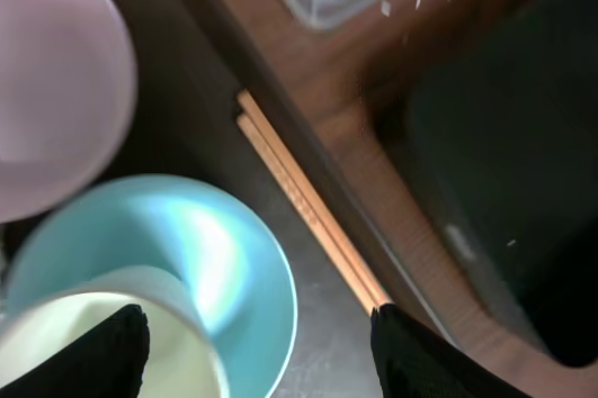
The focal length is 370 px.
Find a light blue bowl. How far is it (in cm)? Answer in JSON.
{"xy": [161, 222], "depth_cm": 17.7}
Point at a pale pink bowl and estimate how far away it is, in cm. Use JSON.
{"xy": [14, 61], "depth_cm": 18.8}
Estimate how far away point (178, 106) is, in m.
0.201
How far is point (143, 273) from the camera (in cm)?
16.8
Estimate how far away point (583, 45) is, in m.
0.249
